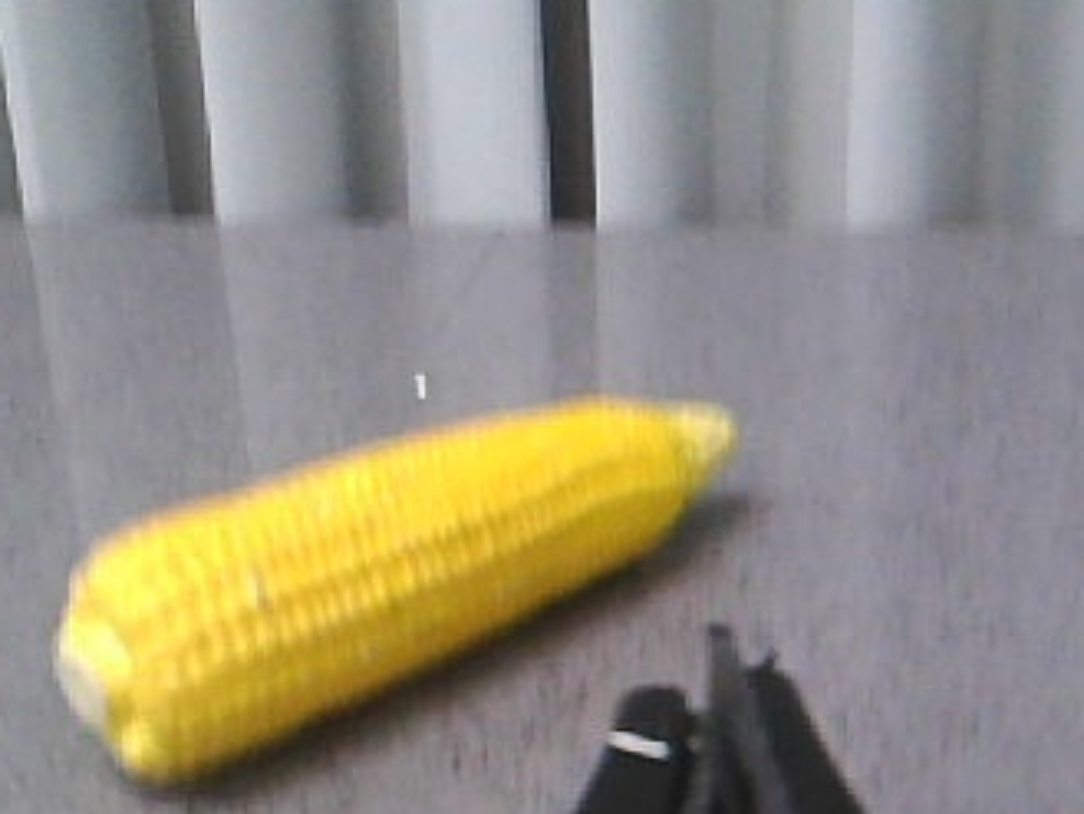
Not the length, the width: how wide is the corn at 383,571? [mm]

51 mm

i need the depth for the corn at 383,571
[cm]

34.2 cm

